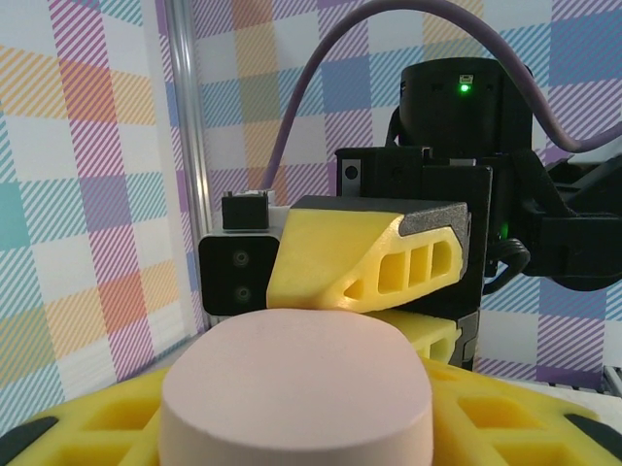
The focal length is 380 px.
Camera distance of the case at x=296, y=388? [cm] Just the number.
5.6
Camera distance of the surface at x=422, y=325? [cm] Just the number.
12.7
Camera distance of the surface at x=417, y=281? [cm] Just the number.
10.8
Camera distance of the surface at x=619, y=248? [cm] Just the number.
19.1
